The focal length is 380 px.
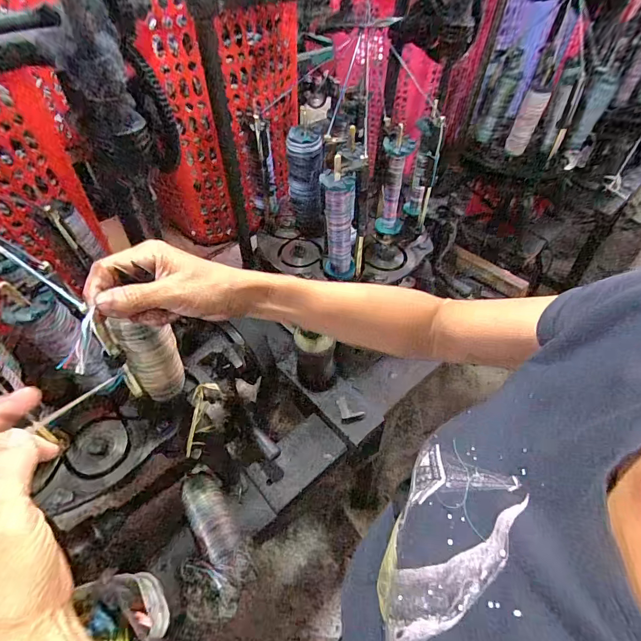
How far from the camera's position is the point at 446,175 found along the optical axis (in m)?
0.93

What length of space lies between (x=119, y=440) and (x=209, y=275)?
11.50 inches

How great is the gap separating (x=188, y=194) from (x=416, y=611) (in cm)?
76.9

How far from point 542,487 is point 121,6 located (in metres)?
0.47

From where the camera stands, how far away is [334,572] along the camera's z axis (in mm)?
1052

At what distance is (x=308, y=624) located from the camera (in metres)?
0.99

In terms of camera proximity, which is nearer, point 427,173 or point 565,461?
point 565,461

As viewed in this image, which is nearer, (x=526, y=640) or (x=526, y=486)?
(x=526, y=640)

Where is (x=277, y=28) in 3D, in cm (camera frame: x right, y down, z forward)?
(-7.3, -49.9, 65.5)

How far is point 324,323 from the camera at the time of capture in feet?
1.18

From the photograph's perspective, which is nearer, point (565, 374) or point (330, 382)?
point (565, 374)

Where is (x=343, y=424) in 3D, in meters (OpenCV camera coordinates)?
(0.039, 0.171, 0.632)

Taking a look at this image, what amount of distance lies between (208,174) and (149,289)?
55.4 cm

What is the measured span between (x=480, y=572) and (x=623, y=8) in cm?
129.7

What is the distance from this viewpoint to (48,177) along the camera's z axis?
581 millimetres

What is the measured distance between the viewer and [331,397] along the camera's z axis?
671 mm

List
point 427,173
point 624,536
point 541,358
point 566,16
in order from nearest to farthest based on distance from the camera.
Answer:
point 624,536
point 541,358
point 427,173
point 566,16

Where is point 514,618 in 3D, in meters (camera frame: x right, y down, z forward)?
(0.096, 0.147, 0.190)

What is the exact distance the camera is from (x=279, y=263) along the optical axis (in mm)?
641

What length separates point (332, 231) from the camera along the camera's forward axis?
527mm

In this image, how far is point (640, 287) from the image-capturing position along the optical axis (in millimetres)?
236

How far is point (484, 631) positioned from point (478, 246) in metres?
1.05

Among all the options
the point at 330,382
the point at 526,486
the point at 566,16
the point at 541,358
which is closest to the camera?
the point at 526,486
